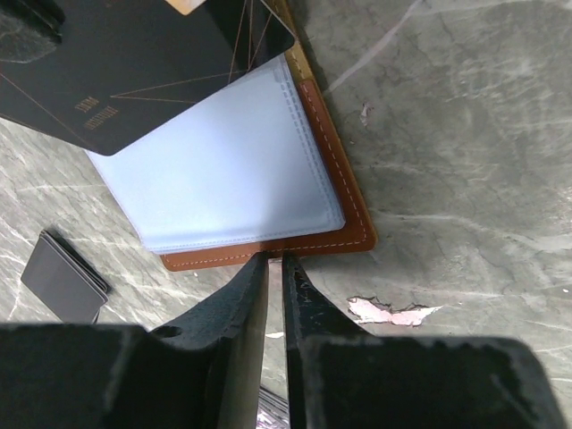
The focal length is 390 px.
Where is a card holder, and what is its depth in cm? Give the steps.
Position in the image: (63, 281)
Endpoints: (33, 251), (98, 314)
Span in the image = √((98 − 33)² + (314 − 251)²) = 91 px
Physical span ≈ 5.7 cm
Distance = focal length × physical span / span in the image = 390 × 5.7 / 91 = 24.4 cm
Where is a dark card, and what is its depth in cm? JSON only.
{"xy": [141, 60], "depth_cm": 10.0}
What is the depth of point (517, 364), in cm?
3.2
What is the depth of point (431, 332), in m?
0.139
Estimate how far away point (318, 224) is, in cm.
12.3
